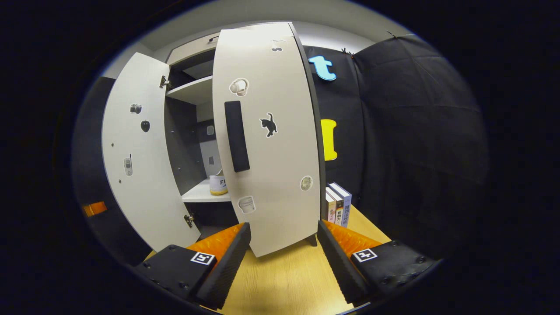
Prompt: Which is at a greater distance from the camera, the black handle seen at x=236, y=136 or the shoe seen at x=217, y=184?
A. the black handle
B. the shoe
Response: B

